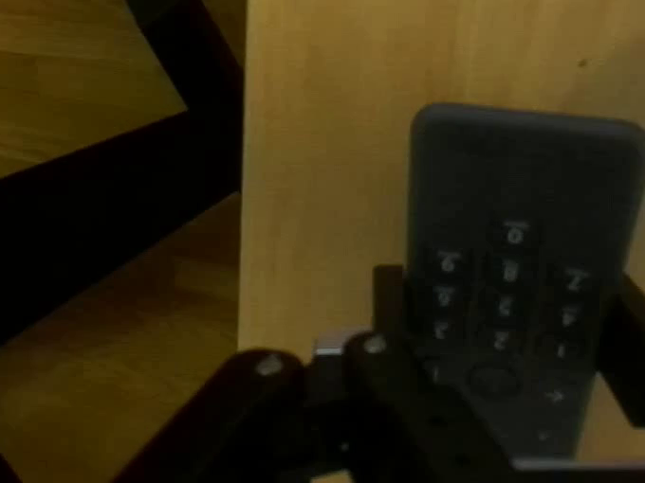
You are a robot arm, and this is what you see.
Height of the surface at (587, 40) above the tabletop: 0 centimeters
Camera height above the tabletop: 18 centimeters
